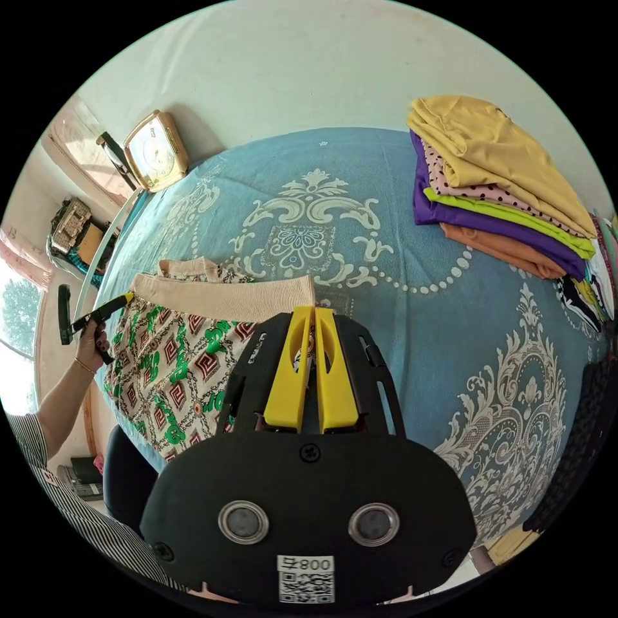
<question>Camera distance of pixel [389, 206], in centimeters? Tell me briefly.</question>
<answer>24.6 cm from the camera.</answer>
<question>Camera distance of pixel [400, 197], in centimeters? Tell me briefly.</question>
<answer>24.7 cm from the camera.</answer>
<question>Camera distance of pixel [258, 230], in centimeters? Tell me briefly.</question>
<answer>29.1 cm from the camera.</answer>
